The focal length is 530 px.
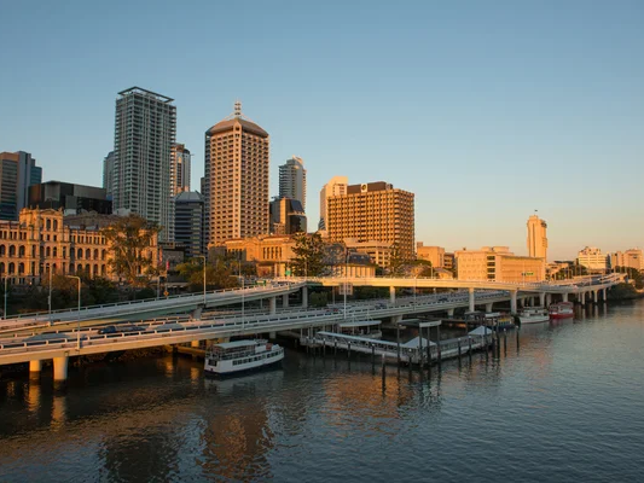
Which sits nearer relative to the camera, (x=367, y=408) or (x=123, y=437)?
(x=123, y=437)

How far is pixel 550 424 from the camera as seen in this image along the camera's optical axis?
51.6 meters

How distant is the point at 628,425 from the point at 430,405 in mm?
19123

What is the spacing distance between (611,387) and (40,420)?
2551 inches

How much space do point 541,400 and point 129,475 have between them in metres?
44.7

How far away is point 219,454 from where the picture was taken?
4387 centimetres

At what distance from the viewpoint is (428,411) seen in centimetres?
5646

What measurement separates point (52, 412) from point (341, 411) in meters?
29.9

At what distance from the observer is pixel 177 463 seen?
138ft

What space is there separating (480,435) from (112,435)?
111 ft

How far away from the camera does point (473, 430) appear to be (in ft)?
165

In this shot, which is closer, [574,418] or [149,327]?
[574,418]

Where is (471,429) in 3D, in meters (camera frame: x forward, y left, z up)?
(50.55, -14.34, -18.02)

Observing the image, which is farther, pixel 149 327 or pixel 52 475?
pixel 149 327

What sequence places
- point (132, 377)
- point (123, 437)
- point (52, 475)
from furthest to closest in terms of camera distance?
point (132, 377) > point (123, 437) > point (52, 475)

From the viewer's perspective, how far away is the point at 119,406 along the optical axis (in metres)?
56.7

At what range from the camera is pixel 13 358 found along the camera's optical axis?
59.0 m

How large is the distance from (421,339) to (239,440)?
124ft

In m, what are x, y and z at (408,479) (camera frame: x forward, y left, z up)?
(39.53, -6.52, -17.92)

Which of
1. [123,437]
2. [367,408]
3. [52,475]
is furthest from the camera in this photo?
[367,408]

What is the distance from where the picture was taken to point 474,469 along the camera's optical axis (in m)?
41.3

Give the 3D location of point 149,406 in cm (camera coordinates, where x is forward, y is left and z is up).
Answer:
(5695, 1877, -1794)

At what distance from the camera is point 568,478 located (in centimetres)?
3965
